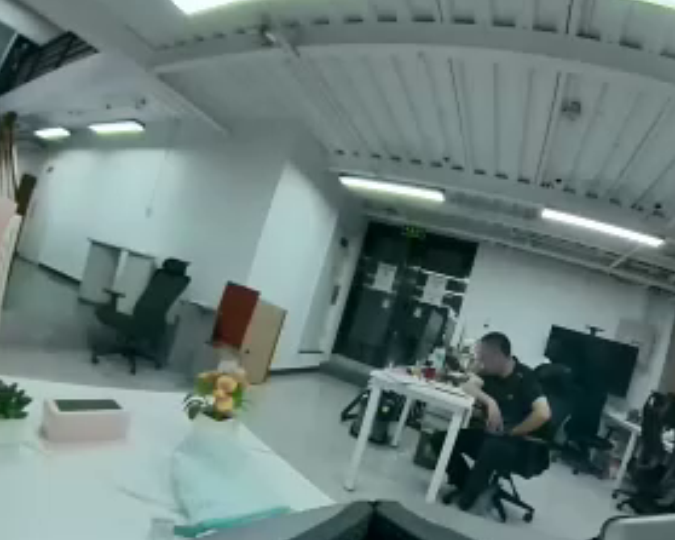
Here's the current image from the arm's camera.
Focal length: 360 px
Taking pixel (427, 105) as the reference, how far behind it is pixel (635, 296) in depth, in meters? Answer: 0.90 m.
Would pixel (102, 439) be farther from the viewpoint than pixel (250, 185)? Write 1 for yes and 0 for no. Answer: 0
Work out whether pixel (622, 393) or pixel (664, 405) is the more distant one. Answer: Pixel (622, 393).
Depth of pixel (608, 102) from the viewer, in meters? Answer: 2.03 m.
